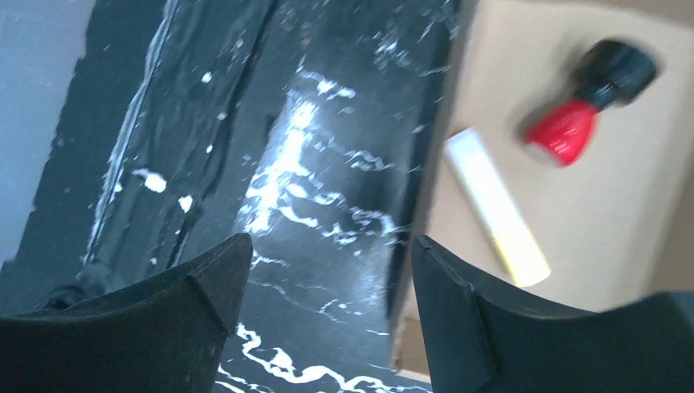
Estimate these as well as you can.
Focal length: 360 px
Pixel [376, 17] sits 24.8 cm from the camera.
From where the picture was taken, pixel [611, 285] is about 26.1 cm away.
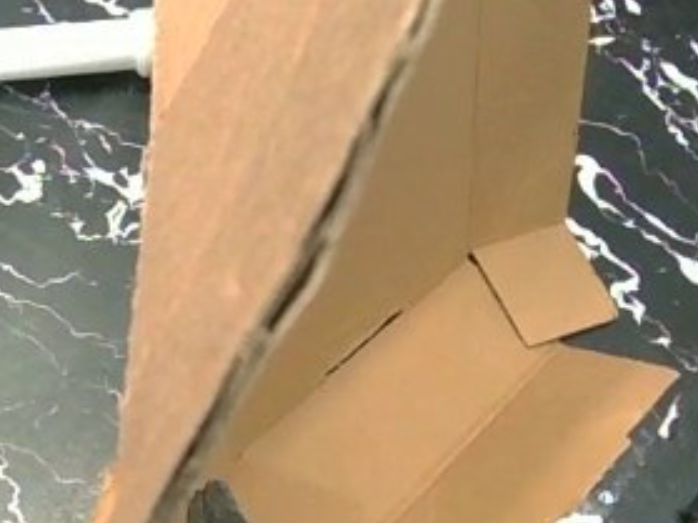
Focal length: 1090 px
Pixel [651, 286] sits 57.6 cm from the camera.
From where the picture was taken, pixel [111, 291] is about 51.1 cm away.
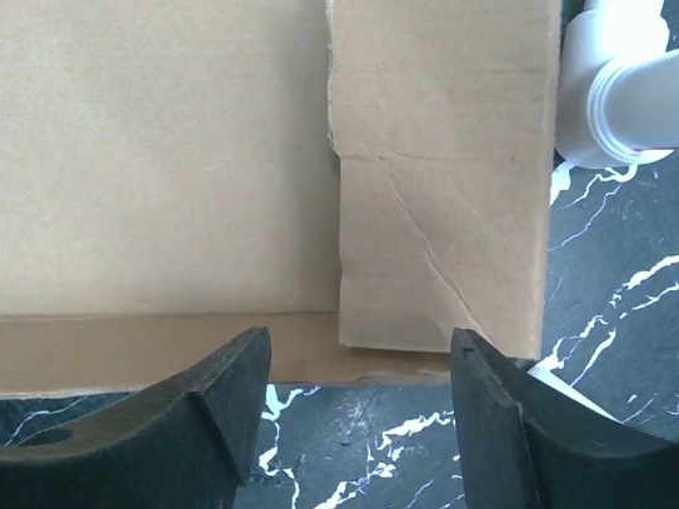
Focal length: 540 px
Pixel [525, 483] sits 7.1 cm from the camera.
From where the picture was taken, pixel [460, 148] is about 15.1 cm away.
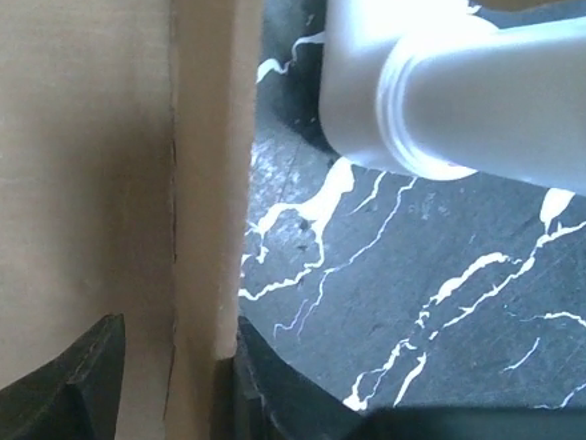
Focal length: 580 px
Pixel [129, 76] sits 15.1 cm from the camera.
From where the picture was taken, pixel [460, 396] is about 20.4 cm away.
